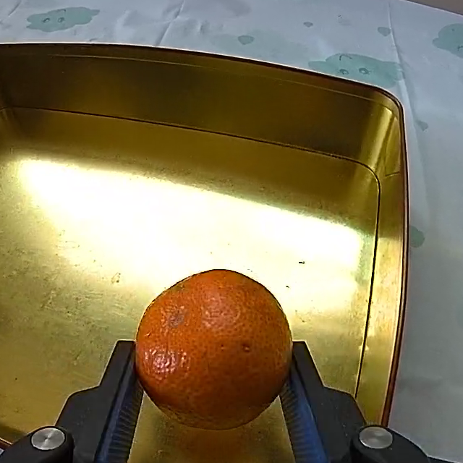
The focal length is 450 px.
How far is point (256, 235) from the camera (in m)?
0.20
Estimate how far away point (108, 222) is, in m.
0.20
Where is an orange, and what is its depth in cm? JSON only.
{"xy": [214, 344], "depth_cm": 9.6}
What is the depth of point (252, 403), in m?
0.10
